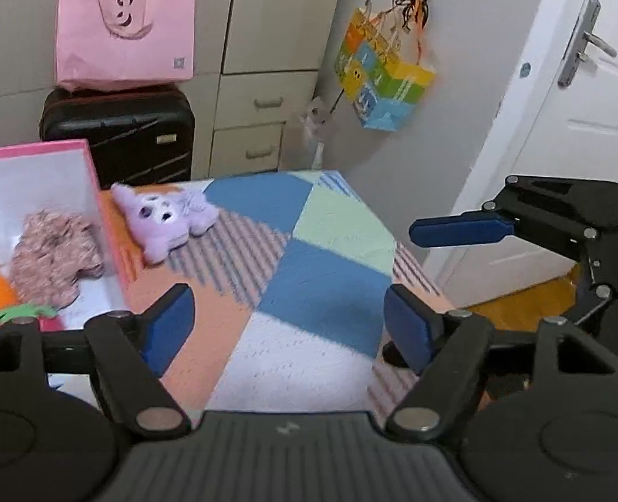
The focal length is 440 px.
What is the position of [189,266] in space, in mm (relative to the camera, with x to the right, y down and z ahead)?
(-118, 17, 425)

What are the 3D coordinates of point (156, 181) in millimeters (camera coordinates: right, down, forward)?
(-350, -156, 959)

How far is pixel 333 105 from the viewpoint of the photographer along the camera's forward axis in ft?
4.273

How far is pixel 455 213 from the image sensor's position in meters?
0.979

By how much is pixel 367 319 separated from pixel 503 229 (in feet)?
0.766

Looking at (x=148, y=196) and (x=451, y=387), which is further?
(x=148, y=196)

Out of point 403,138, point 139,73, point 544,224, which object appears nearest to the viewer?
point 544,224

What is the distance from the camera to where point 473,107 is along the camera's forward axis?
2.766 ft

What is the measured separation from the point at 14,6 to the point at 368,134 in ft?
3.171

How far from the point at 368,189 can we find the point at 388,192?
9.0 cm

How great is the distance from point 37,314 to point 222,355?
15.7 cm

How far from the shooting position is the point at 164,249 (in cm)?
39.7

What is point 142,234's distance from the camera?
0.404 m

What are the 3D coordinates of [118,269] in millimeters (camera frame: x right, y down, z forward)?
(-123, 15, 266)

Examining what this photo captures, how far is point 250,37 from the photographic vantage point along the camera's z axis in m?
1.083

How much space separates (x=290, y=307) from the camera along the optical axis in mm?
420

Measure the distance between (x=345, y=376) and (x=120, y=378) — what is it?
0.326 m

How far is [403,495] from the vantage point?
0.048m

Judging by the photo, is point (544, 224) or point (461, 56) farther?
point (461, 56)

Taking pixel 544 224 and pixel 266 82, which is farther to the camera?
pixel 266 82

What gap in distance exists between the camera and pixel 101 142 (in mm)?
825

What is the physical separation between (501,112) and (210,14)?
0.736 m

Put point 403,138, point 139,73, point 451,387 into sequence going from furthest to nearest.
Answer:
point 403,138 → point 139,73 → point 451,387
